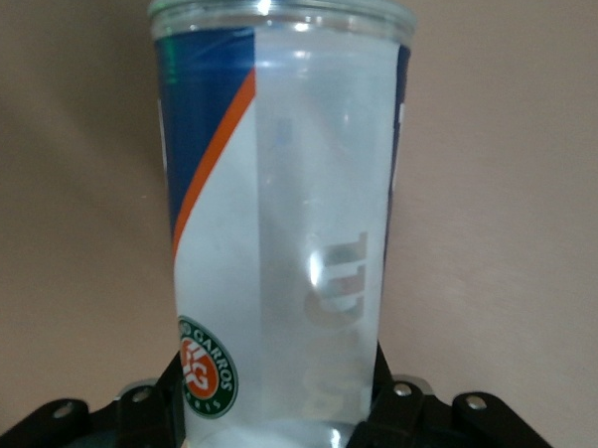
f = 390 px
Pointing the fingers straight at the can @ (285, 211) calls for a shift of 0.005 m right and 0.068 m up.
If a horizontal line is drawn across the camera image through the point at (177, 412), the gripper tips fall above it.
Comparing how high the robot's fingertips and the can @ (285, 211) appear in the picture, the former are lower.
